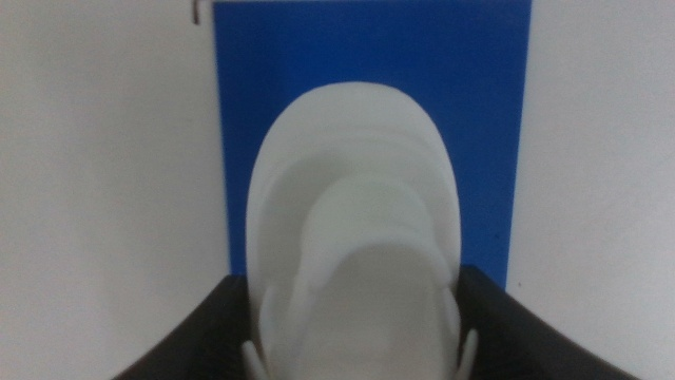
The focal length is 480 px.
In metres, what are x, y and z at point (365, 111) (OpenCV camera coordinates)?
(0.006, -0.020, 0.120)

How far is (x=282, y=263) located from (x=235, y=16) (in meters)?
0.09

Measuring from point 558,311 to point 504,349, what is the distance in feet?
0.30

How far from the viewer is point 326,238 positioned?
0.10 meters

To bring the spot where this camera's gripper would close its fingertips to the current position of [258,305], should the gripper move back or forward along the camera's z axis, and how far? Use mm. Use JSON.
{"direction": "back", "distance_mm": 23}

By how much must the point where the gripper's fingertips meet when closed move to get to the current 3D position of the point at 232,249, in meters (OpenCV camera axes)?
(-0.042, -0.009, 0.048)

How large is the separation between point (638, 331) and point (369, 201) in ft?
0.42

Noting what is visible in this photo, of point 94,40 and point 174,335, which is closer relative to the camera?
point 174,335

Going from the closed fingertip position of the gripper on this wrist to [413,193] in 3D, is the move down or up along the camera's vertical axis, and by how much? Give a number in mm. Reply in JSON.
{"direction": "up", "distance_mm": 28}

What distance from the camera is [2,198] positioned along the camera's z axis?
6.62 inches

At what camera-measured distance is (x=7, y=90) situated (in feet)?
0.52

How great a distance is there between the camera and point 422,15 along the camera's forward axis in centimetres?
14.6

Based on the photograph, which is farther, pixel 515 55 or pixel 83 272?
pixel 83 272

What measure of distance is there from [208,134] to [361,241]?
8.7 centimetres

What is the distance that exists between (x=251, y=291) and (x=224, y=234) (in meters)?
0.07

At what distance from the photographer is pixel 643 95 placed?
0.488 feet

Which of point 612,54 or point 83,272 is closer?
point 612,54

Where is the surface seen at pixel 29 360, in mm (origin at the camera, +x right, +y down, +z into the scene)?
(-120, 64, 183)

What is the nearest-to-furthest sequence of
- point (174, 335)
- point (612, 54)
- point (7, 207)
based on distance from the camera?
point (174, 335) → point (612, 54) → point (7, 207)

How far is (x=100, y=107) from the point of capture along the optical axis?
0.520 ft

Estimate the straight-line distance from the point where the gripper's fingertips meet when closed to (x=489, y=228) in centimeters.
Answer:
6.5

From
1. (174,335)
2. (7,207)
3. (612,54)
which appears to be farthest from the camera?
(7,207)

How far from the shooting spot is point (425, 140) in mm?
142

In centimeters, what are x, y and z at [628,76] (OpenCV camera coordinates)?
(8.8, -3.6, 14.8)

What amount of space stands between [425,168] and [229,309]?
0.195 ft

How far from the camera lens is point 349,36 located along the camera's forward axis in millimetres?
149

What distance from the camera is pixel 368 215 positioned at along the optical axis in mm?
96
